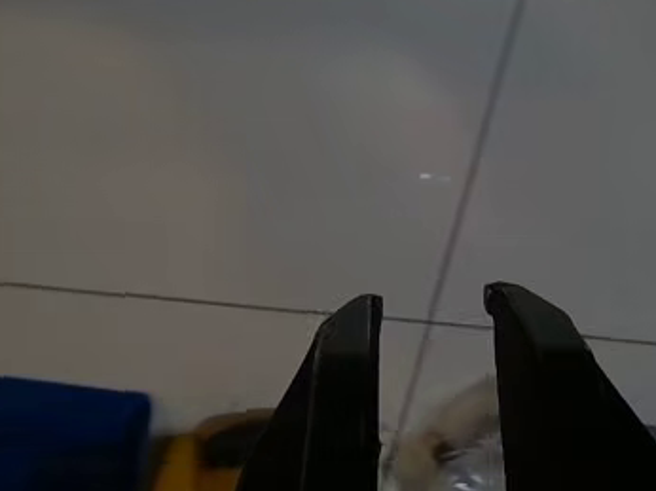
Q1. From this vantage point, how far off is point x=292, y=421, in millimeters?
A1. That's 81 millimeters.

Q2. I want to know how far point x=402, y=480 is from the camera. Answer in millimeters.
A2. I'd estimate 820 millimeters.

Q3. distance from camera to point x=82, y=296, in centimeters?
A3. Roughly 71.0 centimeters from the viewpoint.

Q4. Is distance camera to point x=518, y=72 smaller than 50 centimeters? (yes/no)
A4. No.

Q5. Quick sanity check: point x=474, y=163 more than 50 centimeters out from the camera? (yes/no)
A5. Yes.

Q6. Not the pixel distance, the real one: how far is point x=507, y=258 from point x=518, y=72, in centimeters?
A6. Estimated: 17.9 centimeters.

